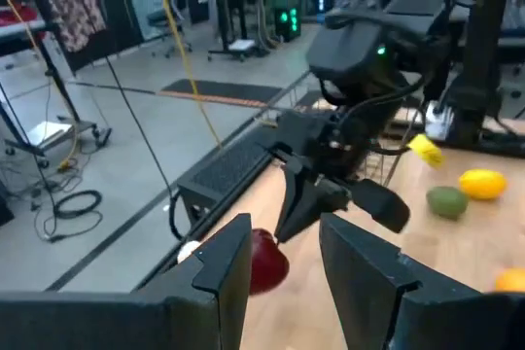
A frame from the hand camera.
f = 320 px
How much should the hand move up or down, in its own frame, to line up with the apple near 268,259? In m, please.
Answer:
down: 0.121
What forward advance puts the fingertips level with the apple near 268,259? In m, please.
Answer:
0.162
